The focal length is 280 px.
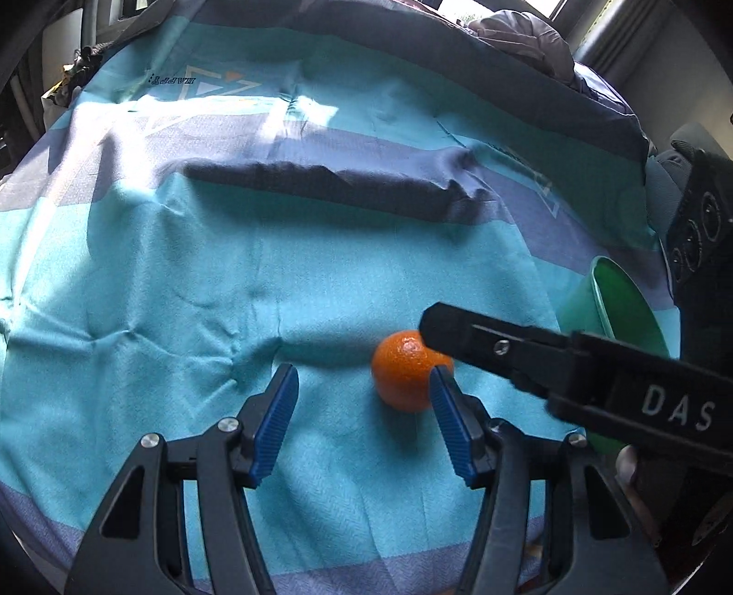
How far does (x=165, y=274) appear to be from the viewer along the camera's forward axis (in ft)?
0.45

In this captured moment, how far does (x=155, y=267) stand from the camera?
5.12 inches

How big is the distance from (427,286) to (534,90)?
0.56 meters

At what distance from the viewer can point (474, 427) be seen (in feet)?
0.25

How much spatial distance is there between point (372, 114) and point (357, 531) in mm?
432

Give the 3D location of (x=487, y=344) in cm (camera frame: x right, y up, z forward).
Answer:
(3.9, -1.5, 8.6)

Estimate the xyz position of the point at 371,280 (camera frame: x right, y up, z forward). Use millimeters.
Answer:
(4, 12, 200)

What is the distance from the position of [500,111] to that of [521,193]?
258 mm

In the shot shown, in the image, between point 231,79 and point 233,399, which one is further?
point 231,79

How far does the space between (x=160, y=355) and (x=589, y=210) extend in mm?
769

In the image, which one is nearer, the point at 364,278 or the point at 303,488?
the point at 303,488

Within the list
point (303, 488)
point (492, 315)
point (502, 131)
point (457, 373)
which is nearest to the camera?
point (303, 488)

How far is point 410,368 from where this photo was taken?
133 millimetres

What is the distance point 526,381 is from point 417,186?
0.653 feet

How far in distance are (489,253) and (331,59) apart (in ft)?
1.31

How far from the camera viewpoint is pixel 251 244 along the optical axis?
0.18 metres

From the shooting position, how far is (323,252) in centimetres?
20.1

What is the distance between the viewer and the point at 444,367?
0.373 feet

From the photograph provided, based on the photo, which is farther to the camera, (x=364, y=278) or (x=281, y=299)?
(x=364, y=278)

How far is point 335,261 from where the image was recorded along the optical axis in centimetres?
20.0

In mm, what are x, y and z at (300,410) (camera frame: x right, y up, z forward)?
(-34, -58, 134)

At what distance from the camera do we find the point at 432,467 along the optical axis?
140mm

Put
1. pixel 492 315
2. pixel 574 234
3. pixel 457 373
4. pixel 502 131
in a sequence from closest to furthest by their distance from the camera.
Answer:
pixel 457 373
pixel 492 315
pixel 574 234
pixel 502 131
